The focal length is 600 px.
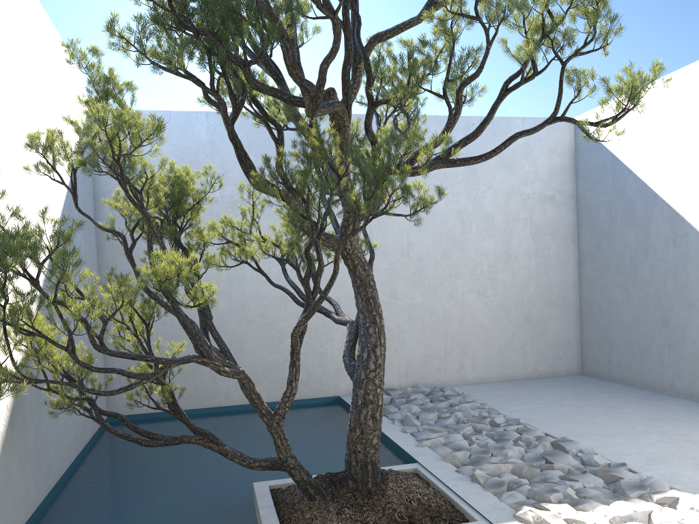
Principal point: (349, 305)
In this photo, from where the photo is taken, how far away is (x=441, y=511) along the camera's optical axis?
288 cm

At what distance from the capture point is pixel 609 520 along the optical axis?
2.69 metres

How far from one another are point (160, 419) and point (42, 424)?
2.12m

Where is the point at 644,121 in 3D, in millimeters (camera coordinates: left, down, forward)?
(-2655, -1655, 5429)

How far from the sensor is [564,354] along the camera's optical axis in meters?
6.51

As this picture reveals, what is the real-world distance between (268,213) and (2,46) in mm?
2888

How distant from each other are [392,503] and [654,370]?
3.69 metres

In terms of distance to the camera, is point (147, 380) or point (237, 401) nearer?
point (147, 380)

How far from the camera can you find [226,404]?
570 cm

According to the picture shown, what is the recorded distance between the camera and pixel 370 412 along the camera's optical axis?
286 centimetres

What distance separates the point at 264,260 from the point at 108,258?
1.39m

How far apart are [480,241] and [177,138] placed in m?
3.14

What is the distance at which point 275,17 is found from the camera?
189 centimetres

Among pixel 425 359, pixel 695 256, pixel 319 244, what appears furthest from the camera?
pixel 425 359

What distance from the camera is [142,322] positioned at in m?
2.93

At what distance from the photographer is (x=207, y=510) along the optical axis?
319 centimetres

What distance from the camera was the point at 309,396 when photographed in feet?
19.3

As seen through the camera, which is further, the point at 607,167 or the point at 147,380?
the point at 607,167

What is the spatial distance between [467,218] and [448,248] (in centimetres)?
38

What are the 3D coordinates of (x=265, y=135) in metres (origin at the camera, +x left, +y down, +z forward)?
(0.79, -1.61, 5.71)

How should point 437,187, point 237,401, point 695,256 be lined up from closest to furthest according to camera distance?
point 437,187 < point 695,256 < point 237,401

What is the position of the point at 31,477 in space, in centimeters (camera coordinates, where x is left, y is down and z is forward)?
(165, 89, 313)

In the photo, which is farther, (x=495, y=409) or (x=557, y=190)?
(x=557, y=190)
